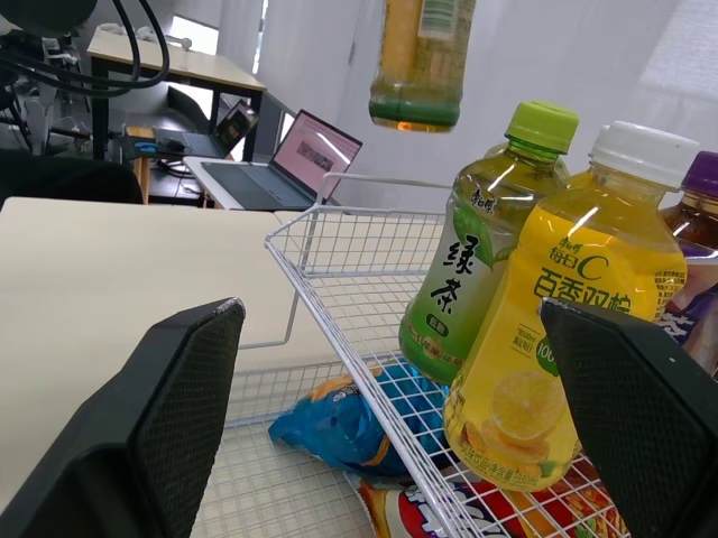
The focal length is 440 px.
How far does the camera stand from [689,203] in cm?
19.7

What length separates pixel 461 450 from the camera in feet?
0.639

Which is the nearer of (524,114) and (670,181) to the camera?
(670,181)

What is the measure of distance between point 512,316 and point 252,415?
0.889ft

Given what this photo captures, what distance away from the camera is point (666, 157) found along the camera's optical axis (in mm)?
142

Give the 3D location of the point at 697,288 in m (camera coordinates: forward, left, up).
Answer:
(0.188, -0.145, -0.008)

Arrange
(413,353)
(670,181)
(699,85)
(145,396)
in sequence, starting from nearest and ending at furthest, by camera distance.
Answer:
(145,396), (670,181), (413,353), (699,85)

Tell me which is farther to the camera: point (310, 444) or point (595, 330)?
point (310, 444)

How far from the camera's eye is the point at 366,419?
0.268 metres

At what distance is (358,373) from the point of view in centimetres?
20.1

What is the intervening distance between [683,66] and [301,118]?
96.4cm

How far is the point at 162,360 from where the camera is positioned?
0.067 meters

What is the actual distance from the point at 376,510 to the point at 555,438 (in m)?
0.157

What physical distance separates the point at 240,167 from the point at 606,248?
4.174 feet

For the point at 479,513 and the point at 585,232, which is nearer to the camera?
the point at 585,232

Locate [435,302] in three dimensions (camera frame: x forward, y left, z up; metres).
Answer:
(0.239, -0.040, -0.018)

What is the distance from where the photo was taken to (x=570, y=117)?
0.199 m

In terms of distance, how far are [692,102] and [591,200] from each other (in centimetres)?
70.0

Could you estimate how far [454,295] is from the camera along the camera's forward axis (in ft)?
0.753

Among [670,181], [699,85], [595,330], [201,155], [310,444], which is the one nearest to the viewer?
[595,330]

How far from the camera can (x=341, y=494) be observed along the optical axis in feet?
1.054

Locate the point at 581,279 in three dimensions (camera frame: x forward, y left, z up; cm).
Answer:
(14.9, -7.5, -0.4)

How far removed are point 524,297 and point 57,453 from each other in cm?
15.0
